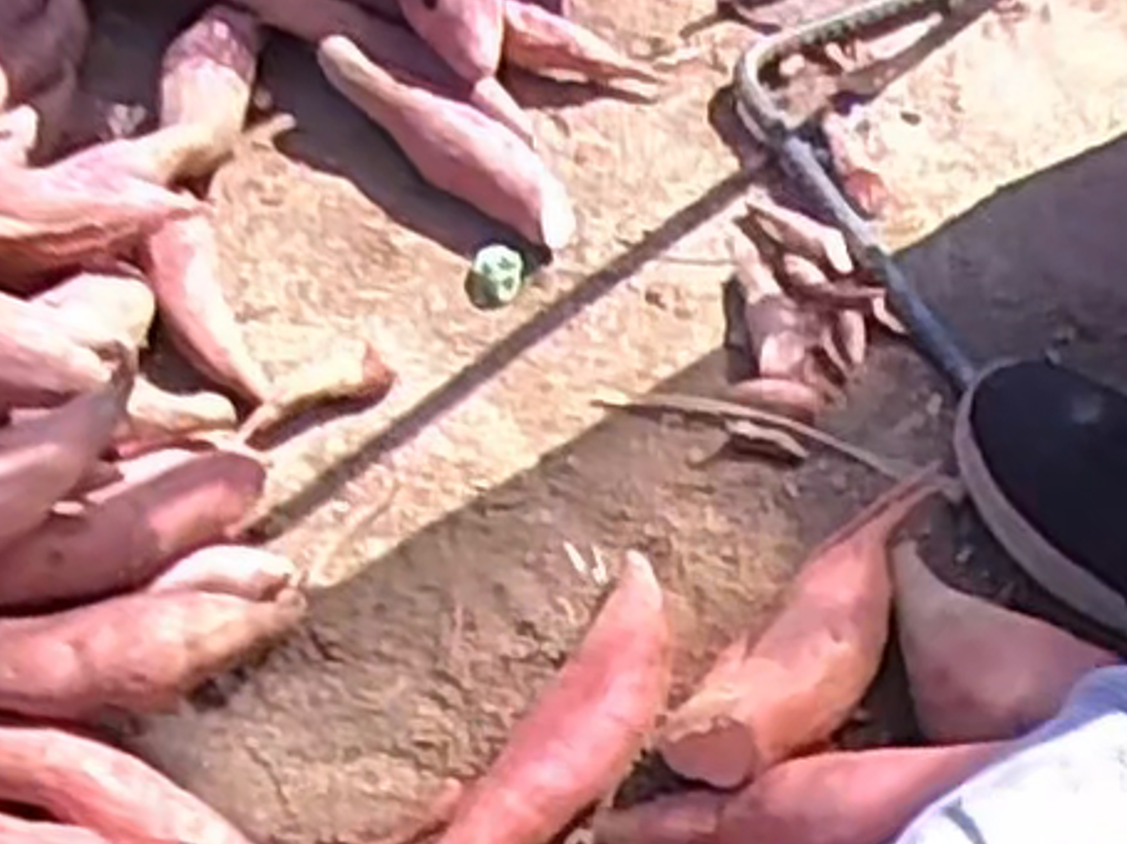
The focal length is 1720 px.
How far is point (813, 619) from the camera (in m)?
0.630
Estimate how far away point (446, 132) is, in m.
0.783
